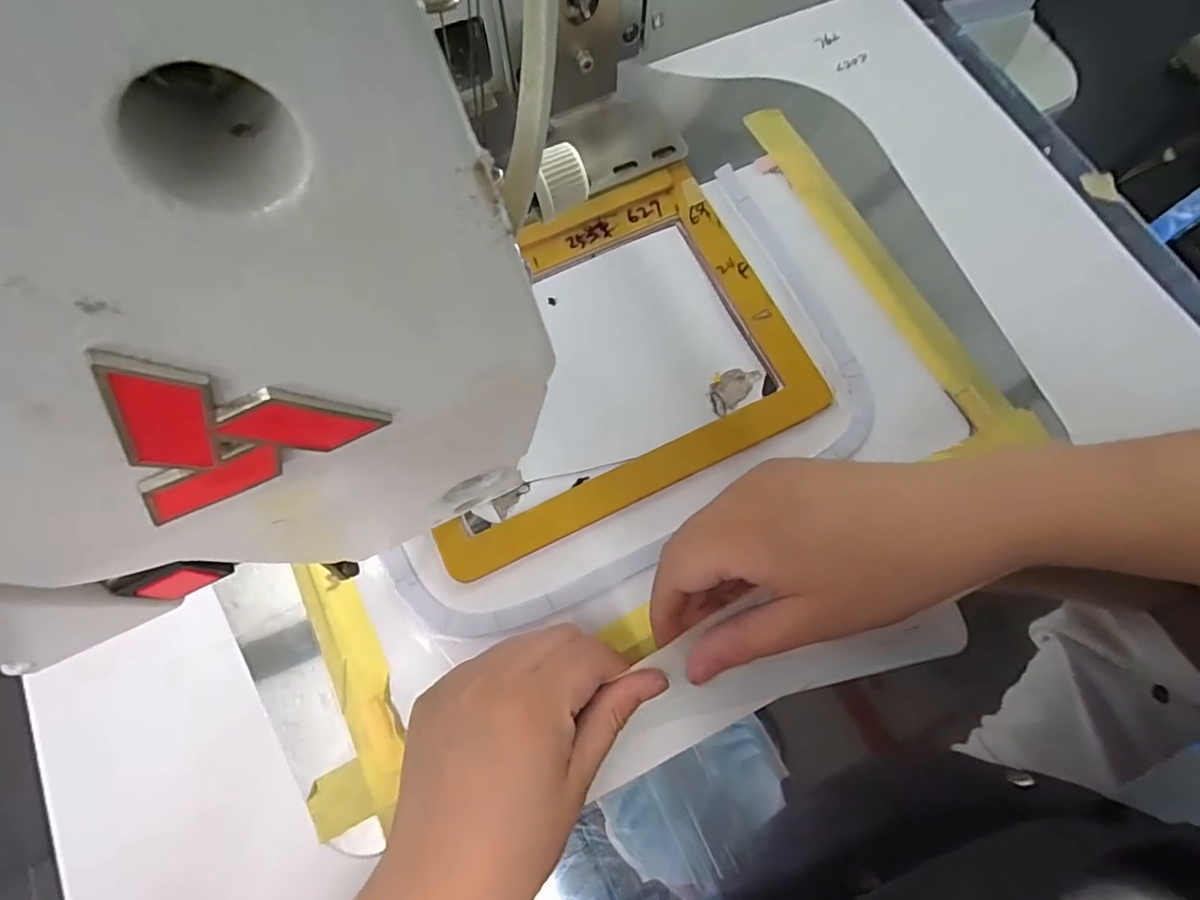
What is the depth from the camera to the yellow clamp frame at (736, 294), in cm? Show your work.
Opposite edges: (431, 532), (806, 351)
Actual size parallel to the image plane ≈ 22.4 cm
Size in pixels = sqrt((806 - 431)^2 + (532 - 351)^2) = 416 px
Focal length ≈ 560 px
Depth = focal length * actual size / size in pixels = 560 * 22.4 / 416 = 30.2 cm
